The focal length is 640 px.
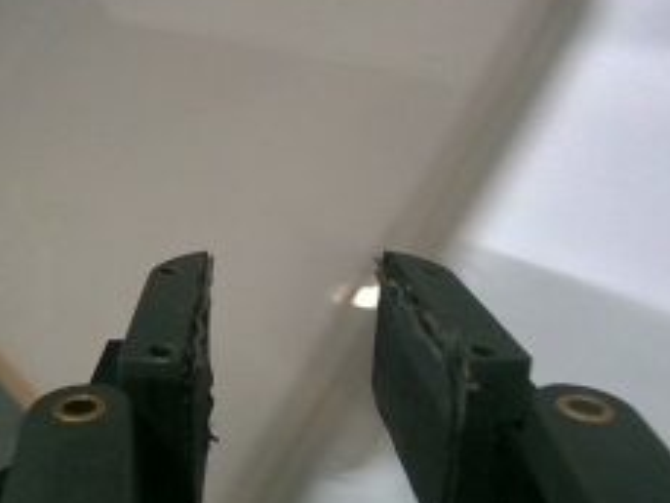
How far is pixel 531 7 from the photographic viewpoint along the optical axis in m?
0.147

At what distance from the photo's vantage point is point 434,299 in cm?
8.5

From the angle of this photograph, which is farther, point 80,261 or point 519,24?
point 80,261

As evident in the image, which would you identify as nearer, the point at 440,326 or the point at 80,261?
the point at 440,326

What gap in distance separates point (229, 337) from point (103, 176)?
0.081 meters

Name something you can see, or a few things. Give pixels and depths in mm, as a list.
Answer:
- lid (179, 100): 190 mm

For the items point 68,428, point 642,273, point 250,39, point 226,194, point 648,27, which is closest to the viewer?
point 68,428

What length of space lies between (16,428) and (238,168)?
0.291ft

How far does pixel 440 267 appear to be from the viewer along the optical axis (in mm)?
94

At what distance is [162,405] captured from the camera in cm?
7.0

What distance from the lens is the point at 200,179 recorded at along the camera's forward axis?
169mm

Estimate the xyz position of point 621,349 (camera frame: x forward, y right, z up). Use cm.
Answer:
(10.7, 4.5, -1.6)

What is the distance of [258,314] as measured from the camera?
0.454 feet

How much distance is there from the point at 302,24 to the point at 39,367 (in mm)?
120

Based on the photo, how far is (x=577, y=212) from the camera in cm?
12.2

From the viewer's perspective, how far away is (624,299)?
0.111m

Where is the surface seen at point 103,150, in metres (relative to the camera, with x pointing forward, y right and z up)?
(0.195, -0.074, 0.032)

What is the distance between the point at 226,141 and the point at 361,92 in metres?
0.039
